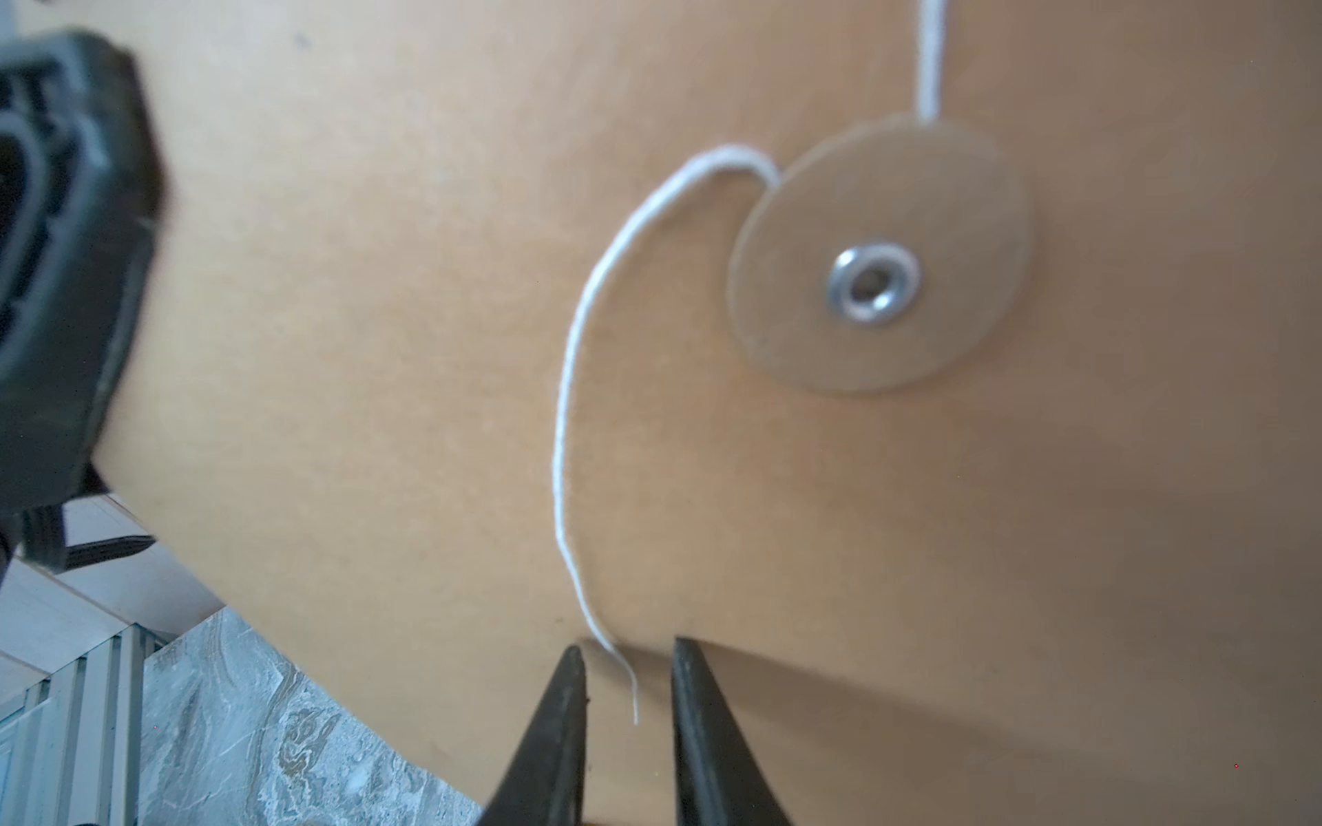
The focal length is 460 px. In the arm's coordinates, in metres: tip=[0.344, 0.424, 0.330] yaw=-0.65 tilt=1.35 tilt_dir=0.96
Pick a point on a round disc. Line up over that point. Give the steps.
Round disc: pixel (911, 184)
Spot straight below the gripper: (640, 680)
Offset right in the picture ≈ 0.041 m
Offset up in the picture ≈ 0.009 m
Picture right, in the arm's axes = (cos(yaw), sin(yaw)) = (cos(-0.65), sin(-0.65)) = (0.796, -0.605)
Picture up, in the arm's axes = (-sin(yaw), cos(yaw)) = (0.605, 0.796)
Move = offset right · picture right + offset up · picture up = 0.041 · (0.796, -0.605) + 0.009 · (0.605, 0.796) = (0.038, -0.018) m
Goal = tip + move = (0.344, 0.424) + (0.038, -0.018) = (0.382, 0.406) m
Distance to move = √(0.038² + (-0.018)²) = 0.042 m
Lined up already (within 0.02 m)? 0.042 ≥ 0.02, so no
